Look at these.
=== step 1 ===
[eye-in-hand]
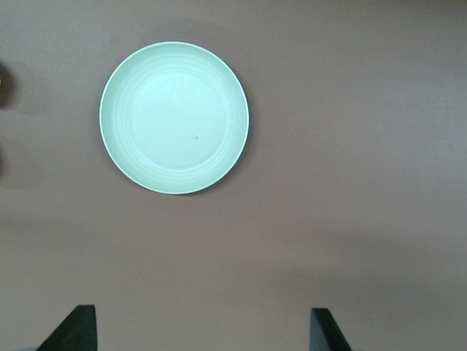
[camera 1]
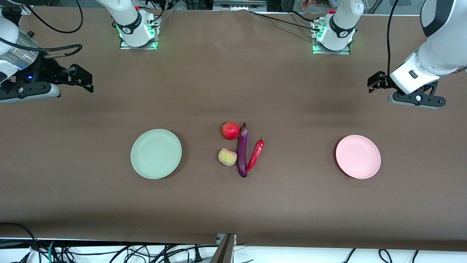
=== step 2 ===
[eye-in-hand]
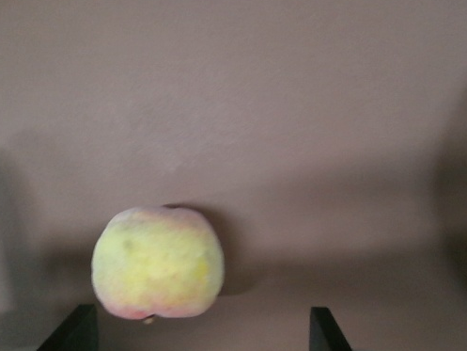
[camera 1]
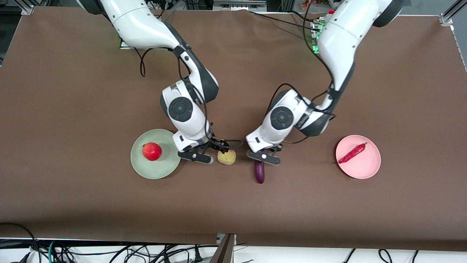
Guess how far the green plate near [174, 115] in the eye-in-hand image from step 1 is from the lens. The green plate near [174, 115] in the eye-in-hand image from step 1 sits about 56.8 cm away.
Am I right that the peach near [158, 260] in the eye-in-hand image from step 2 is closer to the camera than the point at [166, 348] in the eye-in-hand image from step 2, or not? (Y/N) Y
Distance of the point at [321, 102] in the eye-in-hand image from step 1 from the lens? 56.9 cm.
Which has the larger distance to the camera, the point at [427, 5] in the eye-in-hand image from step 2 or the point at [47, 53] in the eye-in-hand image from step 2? The point at [47, 53] in the eye-in-hand image from step 2 lies farther out.
